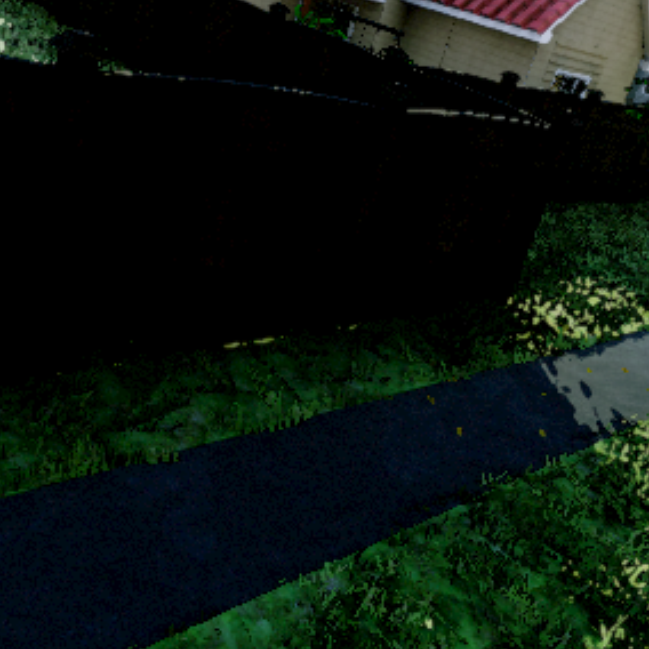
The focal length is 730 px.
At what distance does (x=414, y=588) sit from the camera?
16.8 ft

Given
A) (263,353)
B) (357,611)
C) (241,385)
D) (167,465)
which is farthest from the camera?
(263,353)

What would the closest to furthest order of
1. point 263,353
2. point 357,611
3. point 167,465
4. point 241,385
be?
1. point 357,611
2. point 167,465
3. point 241,385
4. point 263,353

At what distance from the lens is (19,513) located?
4.65 metres

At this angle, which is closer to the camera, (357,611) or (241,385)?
(357,611)

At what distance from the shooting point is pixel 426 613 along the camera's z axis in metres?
5.00

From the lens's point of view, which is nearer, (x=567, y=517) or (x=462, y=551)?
(x=462, y=551)

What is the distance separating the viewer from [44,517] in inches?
184

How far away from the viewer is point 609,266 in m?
12.7

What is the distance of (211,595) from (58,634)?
86 cm

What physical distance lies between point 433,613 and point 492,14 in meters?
18.1

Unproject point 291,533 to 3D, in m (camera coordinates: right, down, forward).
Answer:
(-0.22, 1.30, 5.18)

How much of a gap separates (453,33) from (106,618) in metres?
20.1

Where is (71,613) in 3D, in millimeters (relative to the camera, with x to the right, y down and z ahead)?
(-1333, 1456, 4213)

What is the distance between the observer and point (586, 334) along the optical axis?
9.47 metres

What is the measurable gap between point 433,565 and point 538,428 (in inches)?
95.8

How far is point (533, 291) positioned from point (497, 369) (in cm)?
273

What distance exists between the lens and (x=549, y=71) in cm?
1984

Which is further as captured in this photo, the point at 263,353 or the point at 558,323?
the point at 558,323

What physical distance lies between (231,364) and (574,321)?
206 inches

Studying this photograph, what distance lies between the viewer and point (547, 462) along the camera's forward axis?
6.81 metres

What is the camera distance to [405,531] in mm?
5554

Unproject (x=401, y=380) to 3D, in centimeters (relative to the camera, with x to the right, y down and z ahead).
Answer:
(74, 47, 735)
